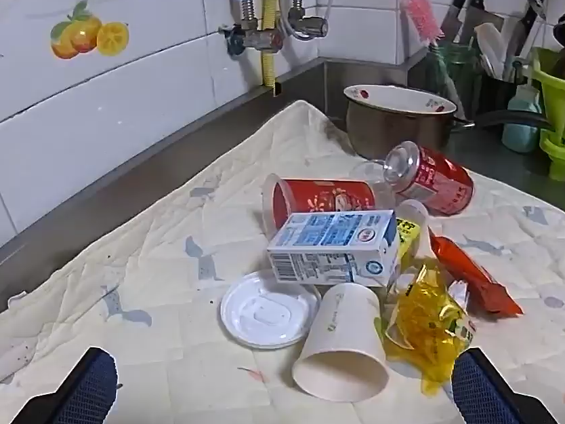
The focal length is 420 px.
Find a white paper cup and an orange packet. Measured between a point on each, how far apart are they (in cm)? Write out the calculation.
White paper cup: at (345, 349), depth ≈ 29.3 cm
Orange packet: at (477, 275), depth ≈ 34.8 cm
Offset across the image ≈ 13.8 cm
Depth offset = 34.8 − 29.3 = 5.5 cm
Total distance = √(offset across the image² + depth offset²) = √(13.8² + 5.5²) = 14.9 cm
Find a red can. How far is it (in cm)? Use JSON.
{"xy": [433, 180], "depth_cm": 46.5}
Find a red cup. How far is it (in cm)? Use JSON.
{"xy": [322, 200], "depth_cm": 44.8}
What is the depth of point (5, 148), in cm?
31.6
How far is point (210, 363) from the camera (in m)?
0.362
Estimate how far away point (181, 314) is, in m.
0.411
